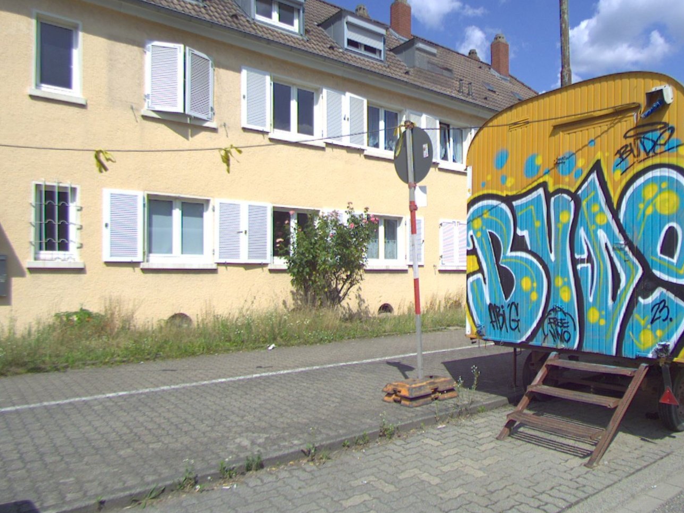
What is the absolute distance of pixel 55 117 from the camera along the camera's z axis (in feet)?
32.8

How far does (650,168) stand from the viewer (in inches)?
165

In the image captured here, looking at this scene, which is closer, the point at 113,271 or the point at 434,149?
the point at 434,149

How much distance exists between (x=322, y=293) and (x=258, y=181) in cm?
288

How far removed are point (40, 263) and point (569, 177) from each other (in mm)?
8898

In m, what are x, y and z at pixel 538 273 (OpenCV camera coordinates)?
(1.96, 0.16, 5.09)

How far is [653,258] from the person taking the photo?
4163 mm

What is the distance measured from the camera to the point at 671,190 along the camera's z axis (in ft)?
13.4

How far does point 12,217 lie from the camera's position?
31.5ft

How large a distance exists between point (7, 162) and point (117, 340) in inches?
143

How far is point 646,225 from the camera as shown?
13.9 feet

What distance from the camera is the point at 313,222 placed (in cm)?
1139

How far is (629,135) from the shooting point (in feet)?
14.2

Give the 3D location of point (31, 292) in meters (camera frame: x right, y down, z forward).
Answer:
(-5.34, 0.60, 9.72)

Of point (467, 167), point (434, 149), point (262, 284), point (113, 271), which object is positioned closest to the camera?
point (434, 149)

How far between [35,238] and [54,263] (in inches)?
20.5

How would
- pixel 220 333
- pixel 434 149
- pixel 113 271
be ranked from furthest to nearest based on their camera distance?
1. pixel 113 271
2. pixel 220 333
3. pixel 434 149

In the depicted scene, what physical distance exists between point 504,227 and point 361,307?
845 centimetres

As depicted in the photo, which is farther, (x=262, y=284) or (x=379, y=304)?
(x=379, y=304)

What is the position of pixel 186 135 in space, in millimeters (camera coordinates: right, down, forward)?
(-3169, -2408, 11309)

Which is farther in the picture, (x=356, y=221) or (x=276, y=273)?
(x=276, y=273)

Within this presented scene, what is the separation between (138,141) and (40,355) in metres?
4.61

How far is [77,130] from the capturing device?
10.2 m
